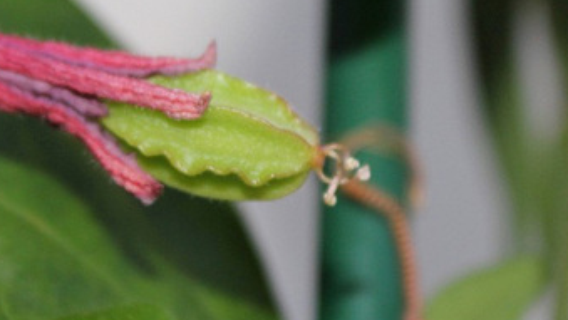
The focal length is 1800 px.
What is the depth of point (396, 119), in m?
0.24
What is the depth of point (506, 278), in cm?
28.9
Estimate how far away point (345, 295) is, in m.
0.24
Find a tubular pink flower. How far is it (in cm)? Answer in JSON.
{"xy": [7, 69], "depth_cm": 18.4}
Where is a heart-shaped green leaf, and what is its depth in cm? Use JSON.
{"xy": [54, 153], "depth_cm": 22.1}
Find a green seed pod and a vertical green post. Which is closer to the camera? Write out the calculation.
Green seed pod: at (222, 141), depth ~ 17.8 cm
Vertical green post: at (351, 109), depth ~ 24.0 cm
Depths: 17.8 < 24.0
Closer: green seed pod
